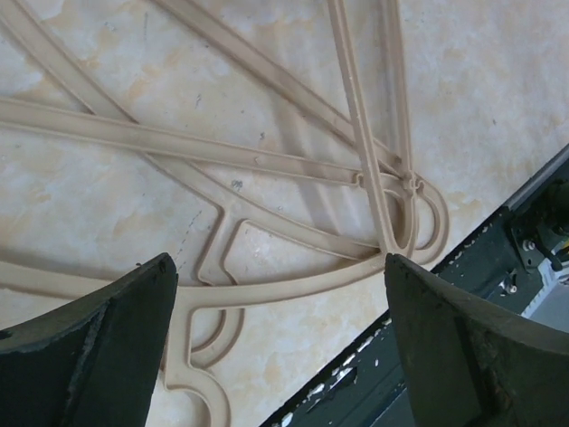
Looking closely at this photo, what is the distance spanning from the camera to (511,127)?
44.8cm

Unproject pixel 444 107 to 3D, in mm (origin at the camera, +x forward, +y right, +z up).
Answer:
(392, 160, 106)

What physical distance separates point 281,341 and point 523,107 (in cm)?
39.3

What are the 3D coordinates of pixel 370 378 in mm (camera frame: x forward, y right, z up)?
(339, 74, -144)

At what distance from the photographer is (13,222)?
0.216m

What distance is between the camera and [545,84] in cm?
48.4

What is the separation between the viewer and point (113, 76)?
0.243 meters

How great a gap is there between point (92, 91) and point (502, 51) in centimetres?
43.0

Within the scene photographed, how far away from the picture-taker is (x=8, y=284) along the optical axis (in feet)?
0.704

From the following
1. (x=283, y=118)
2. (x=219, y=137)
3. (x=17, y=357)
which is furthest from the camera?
(x=283, y=118)

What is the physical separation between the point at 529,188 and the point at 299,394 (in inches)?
14.18

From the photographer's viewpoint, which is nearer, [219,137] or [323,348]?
[219,137]

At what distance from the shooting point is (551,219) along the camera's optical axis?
0.458 m

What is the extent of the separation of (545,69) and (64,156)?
538 mm

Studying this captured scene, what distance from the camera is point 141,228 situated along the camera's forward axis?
25.0 centimetres

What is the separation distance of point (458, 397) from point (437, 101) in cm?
35.4

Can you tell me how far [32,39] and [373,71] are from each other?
258mm

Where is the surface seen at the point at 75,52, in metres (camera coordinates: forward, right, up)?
(0.232, -0.126, 0.097)

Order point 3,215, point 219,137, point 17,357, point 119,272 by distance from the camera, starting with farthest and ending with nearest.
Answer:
point 219,137 → point 119,272 → point 3,215 → point 17,357

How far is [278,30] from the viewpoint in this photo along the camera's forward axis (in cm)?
29.9

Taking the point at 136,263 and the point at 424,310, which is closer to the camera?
the point at 424,310

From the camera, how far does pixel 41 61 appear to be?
0.220m

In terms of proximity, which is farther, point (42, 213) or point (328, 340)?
point (328, 340)
